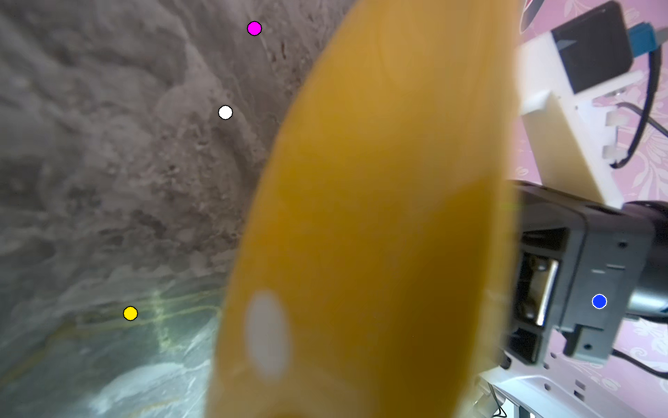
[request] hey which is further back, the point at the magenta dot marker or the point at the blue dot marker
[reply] The point at the blue dot marker is the farther one.
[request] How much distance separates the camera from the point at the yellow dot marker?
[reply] Close to 2.7 inches.
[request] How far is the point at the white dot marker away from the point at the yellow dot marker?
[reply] Roughly 2.5 inches.
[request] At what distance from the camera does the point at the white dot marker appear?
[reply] It's 2.6 inches away.
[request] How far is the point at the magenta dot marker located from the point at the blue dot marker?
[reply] Estimated: 6.3 inches.
